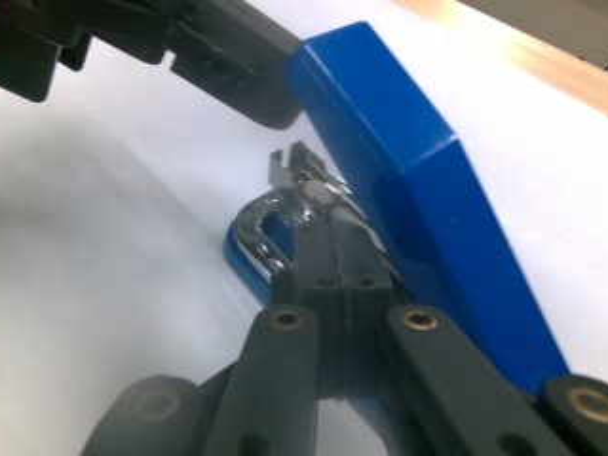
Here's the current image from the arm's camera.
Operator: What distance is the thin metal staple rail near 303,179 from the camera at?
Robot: About 5.4 in from the camera.
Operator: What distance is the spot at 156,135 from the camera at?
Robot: About 8.0 in from the camera.
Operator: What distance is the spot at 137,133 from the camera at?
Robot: About 8.0 in from the camera.
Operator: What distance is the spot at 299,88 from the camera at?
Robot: About 4.2 in from the camera.
